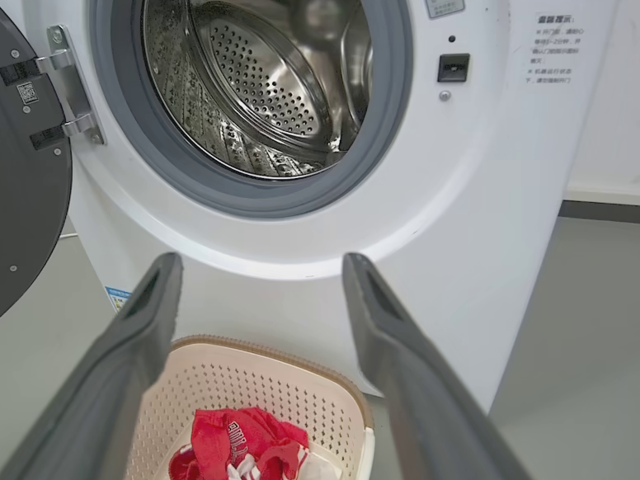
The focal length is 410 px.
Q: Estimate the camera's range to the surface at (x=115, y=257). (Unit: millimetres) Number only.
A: 597
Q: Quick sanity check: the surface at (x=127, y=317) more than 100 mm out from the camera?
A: No.
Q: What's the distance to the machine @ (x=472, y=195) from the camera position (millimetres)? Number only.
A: 393
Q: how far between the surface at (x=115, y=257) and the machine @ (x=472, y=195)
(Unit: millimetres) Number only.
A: 502
